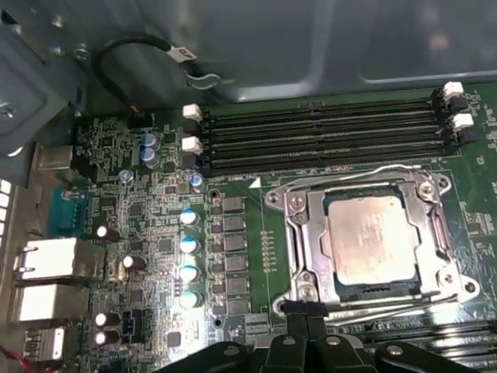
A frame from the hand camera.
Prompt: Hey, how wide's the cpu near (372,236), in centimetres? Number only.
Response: 4.3

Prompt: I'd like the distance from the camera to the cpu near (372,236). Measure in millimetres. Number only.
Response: 180

